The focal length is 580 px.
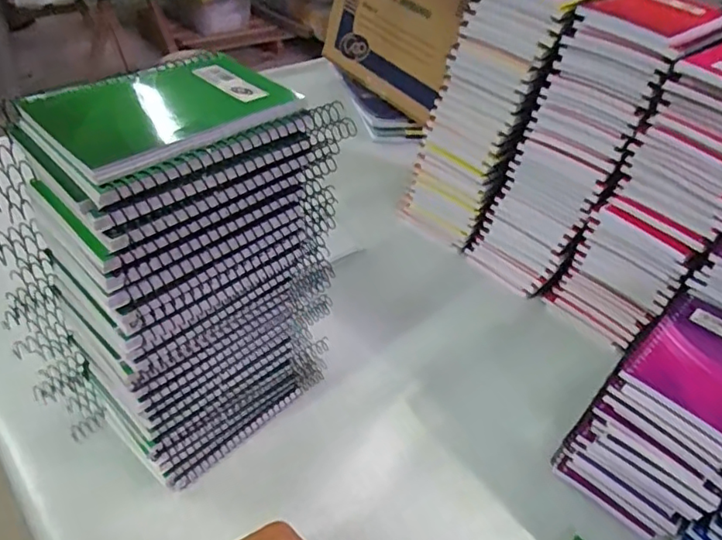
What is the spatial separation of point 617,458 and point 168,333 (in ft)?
1.16

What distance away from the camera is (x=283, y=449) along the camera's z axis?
46.1 centimetres

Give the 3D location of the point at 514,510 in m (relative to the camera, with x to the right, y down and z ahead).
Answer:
(0.117, 0.185, 0.455)

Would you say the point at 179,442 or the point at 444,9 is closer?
the point at 179,442

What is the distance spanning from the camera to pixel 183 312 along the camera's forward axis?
0.32 meters

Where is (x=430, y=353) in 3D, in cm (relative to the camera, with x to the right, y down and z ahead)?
(6.6, 8.2, 56.8)

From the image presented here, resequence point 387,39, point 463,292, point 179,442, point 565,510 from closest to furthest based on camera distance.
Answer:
point 179,442
point 565,510
point 463,292
point 387,39

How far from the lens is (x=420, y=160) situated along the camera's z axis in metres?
0.67

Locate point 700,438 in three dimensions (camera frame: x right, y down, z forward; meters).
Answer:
(0.229, 0.114, 0.410)

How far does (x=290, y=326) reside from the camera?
44.3cm

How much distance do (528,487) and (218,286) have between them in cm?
30.6

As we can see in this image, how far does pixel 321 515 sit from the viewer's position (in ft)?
1.39

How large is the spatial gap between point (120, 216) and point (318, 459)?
28.0 cm

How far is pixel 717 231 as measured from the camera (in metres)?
0.49

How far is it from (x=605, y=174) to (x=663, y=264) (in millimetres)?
94

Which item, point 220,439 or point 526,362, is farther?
point 526,362

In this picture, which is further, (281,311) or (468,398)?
(468,398)

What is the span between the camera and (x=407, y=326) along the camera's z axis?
1.929 feet

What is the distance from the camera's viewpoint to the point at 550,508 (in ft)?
1.51

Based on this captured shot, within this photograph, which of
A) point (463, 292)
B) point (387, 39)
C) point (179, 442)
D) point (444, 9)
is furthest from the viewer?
point (387, 39)

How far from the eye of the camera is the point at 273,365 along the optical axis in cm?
44.8

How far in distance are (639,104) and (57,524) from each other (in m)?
0.56

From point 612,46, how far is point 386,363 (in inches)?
13.34
